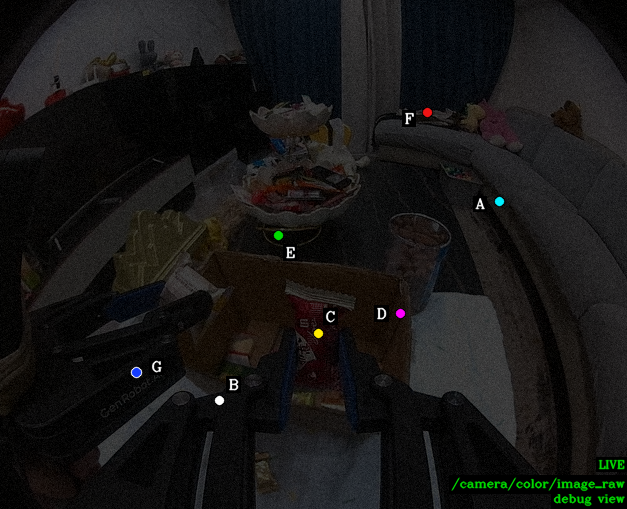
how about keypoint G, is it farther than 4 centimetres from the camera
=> Yep
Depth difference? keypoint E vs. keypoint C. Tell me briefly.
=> Approximately 45.0 centimetres.
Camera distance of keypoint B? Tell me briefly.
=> 7.0 centimetres from the camera.
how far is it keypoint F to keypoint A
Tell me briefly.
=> About 112.5 centimetres.
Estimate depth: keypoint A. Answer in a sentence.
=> That's 105.2 centimetres.
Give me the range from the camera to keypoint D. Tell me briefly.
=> Approximately 22.9 centimetres.
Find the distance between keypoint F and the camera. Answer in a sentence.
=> Its depth is about 161.3 centimetres.
